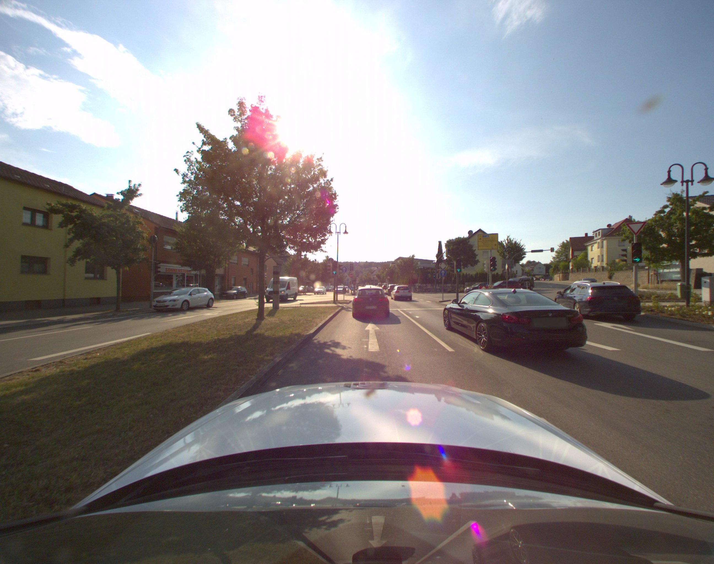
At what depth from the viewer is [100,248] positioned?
15.3 meters

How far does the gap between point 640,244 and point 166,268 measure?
128ft

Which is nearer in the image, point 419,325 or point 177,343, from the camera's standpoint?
point 177,343

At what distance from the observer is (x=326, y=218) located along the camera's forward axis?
9.75m

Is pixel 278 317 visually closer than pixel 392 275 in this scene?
Yes

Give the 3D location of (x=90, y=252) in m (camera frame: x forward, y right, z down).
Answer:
(14.99, -15.23, -1.52)

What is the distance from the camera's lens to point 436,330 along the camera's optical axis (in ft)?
28.3

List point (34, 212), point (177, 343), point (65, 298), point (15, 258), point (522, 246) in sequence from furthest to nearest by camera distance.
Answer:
point (522, 246) → point (65, 298) → point (34, 212) → point (15, 258) → point (177, 343)

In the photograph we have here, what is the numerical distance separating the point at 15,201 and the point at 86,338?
14.0m

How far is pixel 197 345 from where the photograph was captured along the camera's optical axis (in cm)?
638

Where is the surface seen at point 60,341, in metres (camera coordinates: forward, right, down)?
(7.66, -8.64, 1.73)

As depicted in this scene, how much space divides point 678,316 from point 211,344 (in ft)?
50.5

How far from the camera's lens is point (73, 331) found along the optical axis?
30.6ft

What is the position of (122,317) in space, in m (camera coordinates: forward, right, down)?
(14.01, -12.58, 1.90)

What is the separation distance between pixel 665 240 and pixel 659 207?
279 centimetres

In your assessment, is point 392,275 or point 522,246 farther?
point 392,275

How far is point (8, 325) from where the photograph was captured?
10959mm

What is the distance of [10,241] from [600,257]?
80.6m

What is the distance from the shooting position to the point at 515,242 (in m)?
52.1

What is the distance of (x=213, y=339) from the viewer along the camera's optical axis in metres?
7.10

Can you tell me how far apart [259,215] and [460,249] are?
4193 centimetres

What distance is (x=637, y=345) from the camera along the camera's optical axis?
20.7ft

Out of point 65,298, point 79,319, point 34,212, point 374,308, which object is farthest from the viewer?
point 65,298
